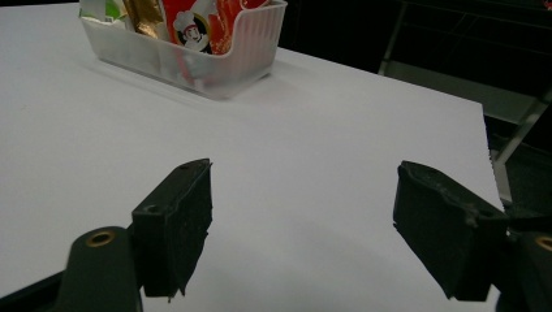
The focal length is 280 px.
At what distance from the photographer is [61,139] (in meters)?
0.23

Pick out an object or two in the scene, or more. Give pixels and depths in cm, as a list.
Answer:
- red packet (195,25): 30.5 cm
- bin (189,55): 29.3 cm

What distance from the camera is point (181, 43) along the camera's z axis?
31.5cm

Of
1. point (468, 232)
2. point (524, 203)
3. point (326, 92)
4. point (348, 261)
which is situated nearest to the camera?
point (468, 232)

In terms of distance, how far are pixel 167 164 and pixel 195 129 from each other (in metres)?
0.06

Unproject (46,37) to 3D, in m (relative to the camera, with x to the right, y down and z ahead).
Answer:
(-0.350, -0.181, 0.428)

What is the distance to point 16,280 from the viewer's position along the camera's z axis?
140 mm

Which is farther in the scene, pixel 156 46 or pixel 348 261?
pixel 156 46

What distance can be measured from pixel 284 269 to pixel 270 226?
0.103ft

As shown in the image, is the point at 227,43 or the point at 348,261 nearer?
the point at 348,261

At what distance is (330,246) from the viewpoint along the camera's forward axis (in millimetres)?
176

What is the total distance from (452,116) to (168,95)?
346 mm

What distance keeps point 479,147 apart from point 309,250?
0.792 feet

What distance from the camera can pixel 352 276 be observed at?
0.529 ft

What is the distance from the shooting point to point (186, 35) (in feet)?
1.02

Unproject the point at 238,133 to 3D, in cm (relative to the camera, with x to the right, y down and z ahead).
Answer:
(-3.5, -2.1, 26.9)

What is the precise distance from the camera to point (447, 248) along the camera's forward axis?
74mm

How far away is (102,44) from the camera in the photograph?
0.35 metres
